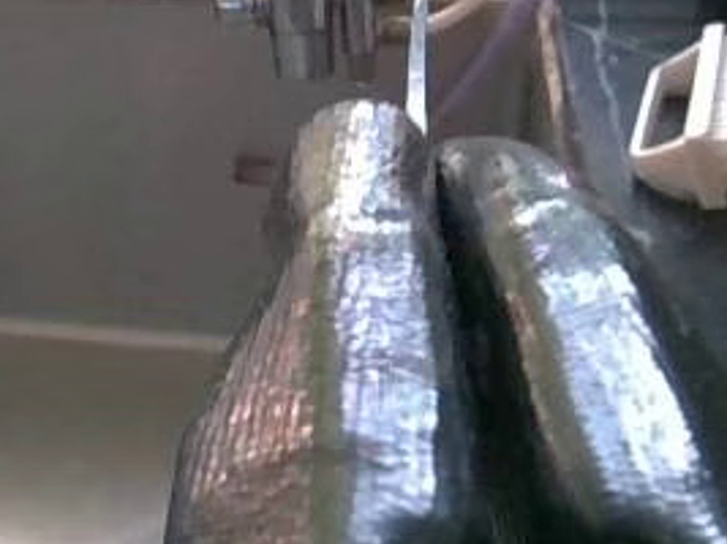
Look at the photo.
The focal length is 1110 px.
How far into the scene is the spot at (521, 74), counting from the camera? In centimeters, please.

48.3 cm

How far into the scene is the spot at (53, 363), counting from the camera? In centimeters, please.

63.4 cm

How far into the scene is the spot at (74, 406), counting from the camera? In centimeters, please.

61.0 cm

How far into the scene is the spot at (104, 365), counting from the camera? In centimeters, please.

63.2 cm

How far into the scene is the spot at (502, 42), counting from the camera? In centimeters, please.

47.8 cm

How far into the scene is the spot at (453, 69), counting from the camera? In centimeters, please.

50.0 cm

